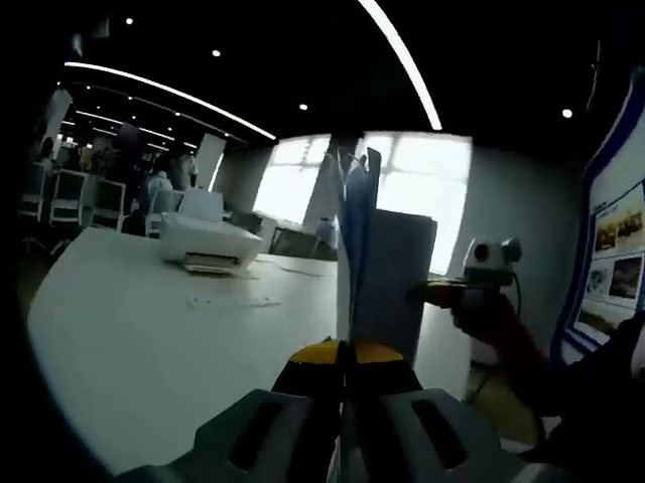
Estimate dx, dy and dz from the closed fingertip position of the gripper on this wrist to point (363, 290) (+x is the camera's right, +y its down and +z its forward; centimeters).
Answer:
(2.4, -0.1, 8.8)

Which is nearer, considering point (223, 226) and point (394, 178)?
point (223, 226)

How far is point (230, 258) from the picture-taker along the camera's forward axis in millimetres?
797

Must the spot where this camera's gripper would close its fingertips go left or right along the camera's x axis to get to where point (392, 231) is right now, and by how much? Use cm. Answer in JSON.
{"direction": "right", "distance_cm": 5.4}

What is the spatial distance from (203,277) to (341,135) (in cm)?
339.2

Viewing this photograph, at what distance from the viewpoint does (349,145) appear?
3.20 m

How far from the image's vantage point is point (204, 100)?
8.379ft

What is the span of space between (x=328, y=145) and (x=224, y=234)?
327.0 centimetres

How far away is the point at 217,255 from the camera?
735 millimetres

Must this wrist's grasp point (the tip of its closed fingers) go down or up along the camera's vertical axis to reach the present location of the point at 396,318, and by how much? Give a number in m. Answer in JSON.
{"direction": "down", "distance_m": 0.035}

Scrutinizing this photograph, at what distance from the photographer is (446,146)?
2.32 metres

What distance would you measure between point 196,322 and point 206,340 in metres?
0.06

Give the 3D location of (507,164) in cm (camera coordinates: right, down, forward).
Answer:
(195.6, -91.6, 182.2)

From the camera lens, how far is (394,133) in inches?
109.45

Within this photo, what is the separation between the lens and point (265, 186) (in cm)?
437.0

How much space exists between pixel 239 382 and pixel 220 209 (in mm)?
891

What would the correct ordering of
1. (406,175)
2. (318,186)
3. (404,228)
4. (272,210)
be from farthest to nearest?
(272,210)
(318,186)
(406,175)
(404,228)

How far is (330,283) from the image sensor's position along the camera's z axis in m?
1.06

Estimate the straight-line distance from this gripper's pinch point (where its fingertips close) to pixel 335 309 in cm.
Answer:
62.3

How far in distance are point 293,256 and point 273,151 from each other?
11.674 ft

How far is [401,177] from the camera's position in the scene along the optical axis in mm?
2650

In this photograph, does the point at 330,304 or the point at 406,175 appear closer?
the point at 330,304

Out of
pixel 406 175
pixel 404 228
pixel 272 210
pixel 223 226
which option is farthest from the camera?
pixel 272 210

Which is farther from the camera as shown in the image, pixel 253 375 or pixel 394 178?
pixel 394 178

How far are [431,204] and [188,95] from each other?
4298mm

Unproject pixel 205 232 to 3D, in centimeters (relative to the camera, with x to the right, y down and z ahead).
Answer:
(-47.6, -3.1, 62.9)

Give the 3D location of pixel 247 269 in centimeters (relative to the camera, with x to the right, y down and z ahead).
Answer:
(-39.8, 11.5, 82.9)
